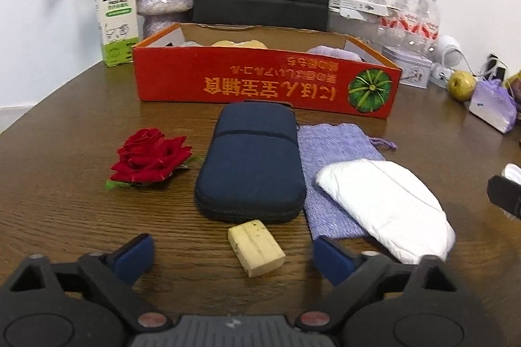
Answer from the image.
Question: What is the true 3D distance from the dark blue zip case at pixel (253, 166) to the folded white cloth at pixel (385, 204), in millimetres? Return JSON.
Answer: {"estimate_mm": 98}

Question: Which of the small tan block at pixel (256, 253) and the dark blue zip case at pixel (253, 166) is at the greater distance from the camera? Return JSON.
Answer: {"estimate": "dark blue zip case"}

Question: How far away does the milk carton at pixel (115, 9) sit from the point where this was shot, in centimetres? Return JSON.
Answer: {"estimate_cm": 43}

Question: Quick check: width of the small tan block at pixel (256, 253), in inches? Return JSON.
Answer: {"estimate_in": 1}

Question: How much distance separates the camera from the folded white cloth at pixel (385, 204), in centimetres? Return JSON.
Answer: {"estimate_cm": 17}

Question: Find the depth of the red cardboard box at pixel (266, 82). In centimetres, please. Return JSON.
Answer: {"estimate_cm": 31}

